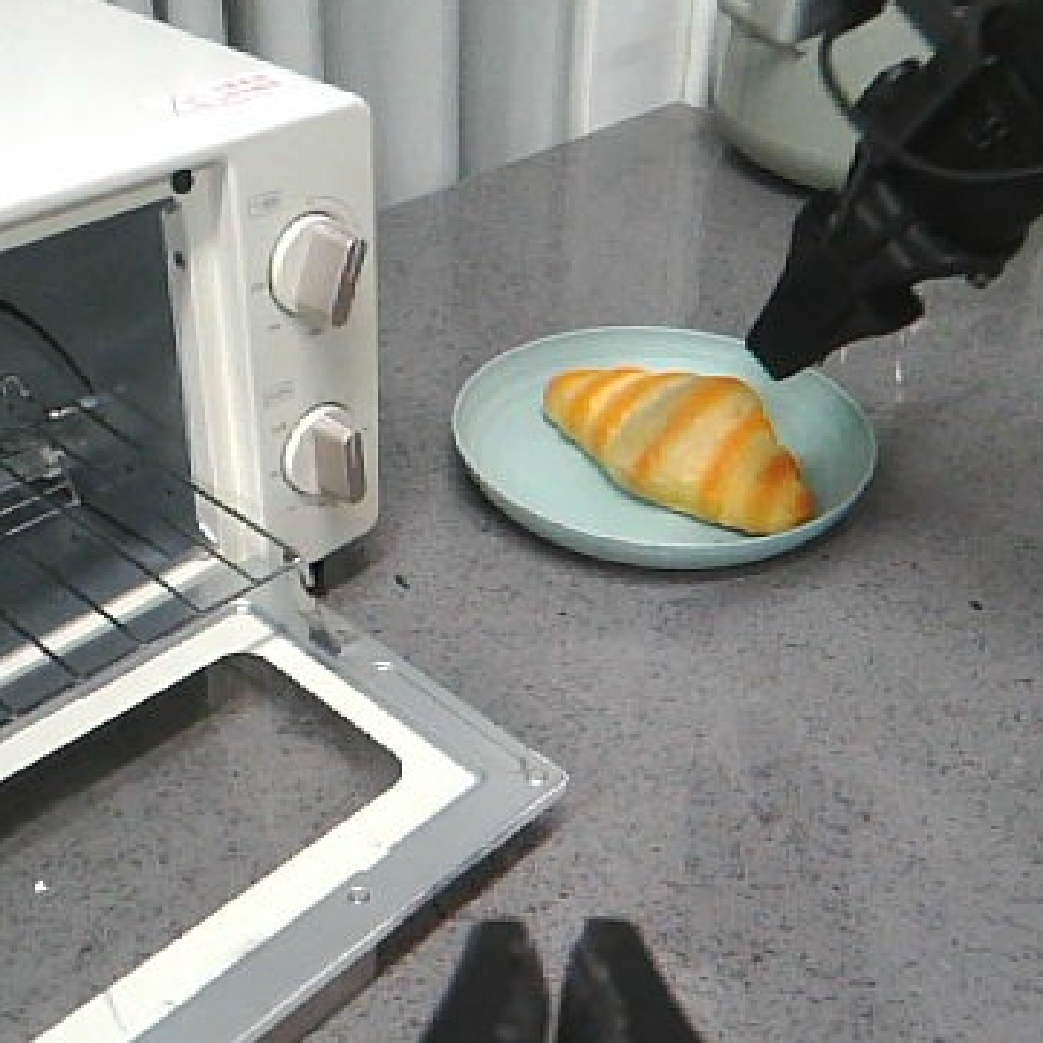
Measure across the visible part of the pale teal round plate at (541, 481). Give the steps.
Actual span: about 20.0 cm
Edge pixels: (457, 447), (876, 447)
Span in pixels = 876 - 457 = 419 px
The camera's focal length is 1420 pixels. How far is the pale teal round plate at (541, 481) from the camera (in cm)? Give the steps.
Depth = focal length * actual span / span in pixels = 1420 * 20.0 / 419 = 67.8 cm
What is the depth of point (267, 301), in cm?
47.4
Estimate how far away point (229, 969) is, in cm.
40.1
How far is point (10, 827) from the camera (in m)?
0.477
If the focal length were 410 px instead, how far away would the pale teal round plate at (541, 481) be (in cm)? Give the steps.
Depth = focal length * actual span / span in pixels = 410 * 20.0 / 419 = 19.6 cm
